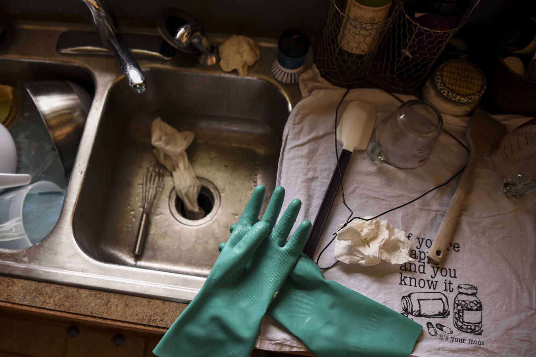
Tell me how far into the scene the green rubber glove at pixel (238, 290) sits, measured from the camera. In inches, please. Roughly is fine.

About 28 inches from the camera.

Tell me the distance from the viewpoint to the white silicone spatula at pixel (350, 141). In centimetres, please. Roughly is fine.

79 centimetres, roughly.

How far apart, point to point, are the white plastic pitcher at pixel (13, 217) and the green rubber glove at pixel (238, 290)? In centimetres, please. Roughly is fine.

It's about 44 centimetres.

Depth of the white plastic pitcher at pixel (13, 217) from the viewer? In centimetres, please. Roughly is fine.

Roughly 84 centimetres.

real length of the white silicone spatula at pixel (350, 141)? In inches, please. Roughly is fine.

11 inches, roughly.

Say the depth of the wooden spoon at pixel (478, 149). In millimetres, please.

Estimated at 775 millimetres.

